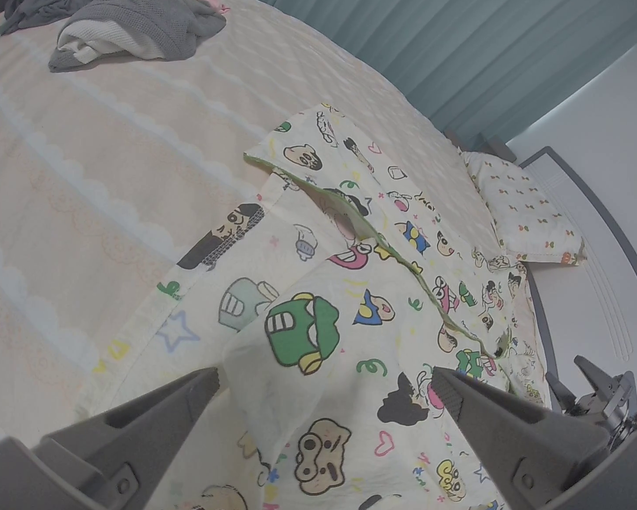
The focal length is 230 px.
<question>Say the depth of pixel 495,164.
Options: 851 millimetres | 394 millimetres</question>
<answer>851 millimetres</answer>
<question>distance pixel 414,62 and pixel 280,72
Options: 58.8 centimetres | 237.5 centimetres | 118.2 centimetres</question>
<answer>118.2 centimetres</answer>
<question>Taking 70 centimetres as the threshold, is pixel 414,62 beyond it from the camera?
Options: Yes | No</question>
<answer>Yes</answer>
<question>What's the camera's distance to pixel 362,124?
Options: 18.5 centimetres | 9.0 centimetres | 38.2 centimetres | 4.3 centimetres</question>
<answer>38.2 centimetres</answer>
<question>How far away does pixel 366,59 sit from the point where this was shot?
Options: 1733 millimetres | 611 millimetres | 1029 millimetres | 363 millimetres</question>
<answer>1029 millimetres</answer>
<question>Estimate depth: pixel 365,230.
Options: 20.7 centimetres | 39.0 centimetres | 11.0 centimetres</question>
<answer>20.7 centimetres</answer>
